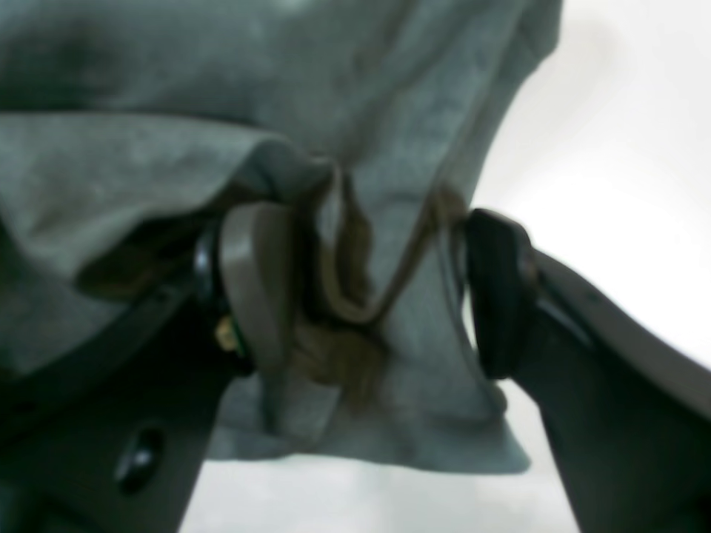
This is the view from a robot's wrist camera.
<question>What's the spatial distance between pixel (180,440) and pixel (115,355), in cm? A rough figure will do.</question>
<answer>2</answer>
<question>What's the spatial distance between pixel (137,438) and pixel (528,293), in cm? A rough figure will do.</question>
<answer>7</answer>
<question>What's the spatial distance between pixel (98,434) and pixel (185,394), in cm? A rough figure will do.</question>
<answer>2</answer>
